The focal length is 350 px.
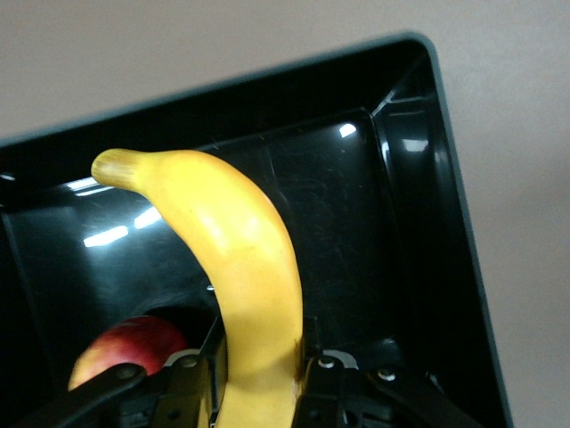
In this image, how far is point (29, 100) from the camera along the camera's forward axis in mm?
265

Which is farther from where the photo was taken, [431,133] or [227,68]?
[227,68]

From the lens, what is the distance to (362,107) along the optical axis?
9.96 inches

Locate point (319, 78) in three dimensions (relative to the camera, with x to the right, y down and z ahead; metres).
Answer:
(0.016, -0.070, 0.173)

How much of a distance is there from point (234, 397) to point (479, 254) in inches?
8.43

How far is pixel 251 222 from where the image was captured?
0.13 meters

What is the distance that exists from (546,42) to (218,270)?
0.938 ft

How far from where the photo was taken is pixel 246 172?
263 millimetres

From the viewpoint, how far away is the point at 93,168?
15.1 centimetres

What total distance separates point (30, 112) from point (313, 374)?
0.955 ft

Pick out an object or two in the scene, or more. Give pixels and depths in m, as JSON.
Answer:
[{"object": "banana", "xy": [240, 267], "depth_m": 0.130}, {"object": "glossy box floor", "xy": [356, 232], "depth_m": 0.263}]

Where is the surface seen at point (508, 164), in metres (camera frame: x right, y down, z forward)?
(0.166, -0.040, 0.257)

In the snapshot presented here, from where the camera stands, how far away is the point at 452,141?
0.551 feet

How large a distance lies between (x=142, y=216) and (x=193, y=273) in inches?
2.33

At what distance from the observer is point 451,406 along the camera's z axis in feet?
0.31

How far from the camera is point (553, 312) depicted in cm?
26.5

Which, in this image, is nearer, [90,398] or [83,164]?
[90,398]

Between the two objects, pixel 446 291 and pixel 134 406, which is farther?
pixel 446 291
